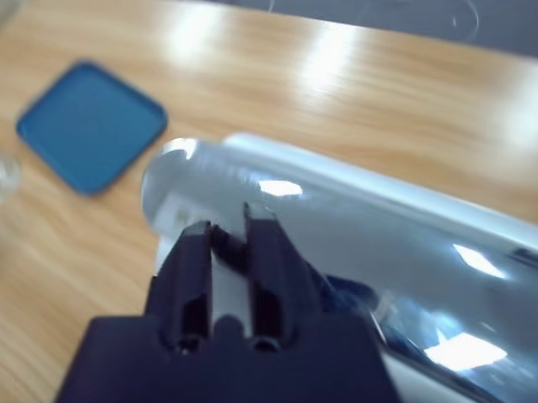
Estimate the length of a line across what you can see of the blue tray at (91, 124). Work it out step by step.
Actual size ≈ 16.6 cm
Edge pixels: (50, 165), (129, 85)
Apparent size = √((129 - 50)² + (165 - 85)²) = 112 px
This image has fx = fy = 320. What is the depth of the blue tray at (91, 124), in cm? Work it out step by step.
Distance from the camera = focal length · actual size / apparent size = 320 · 16.6 / 112 = 47.4 cm
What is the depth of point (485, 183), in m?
0.315
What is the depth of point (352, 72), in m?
0.396
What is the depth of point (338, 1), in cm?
147.9
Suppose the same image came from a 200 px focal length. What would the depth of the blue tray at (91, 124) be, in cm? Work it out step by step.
Distance from the camera = focal length · actual size / apparent size = 200 · 16.6 / 112 = 29.6 cm
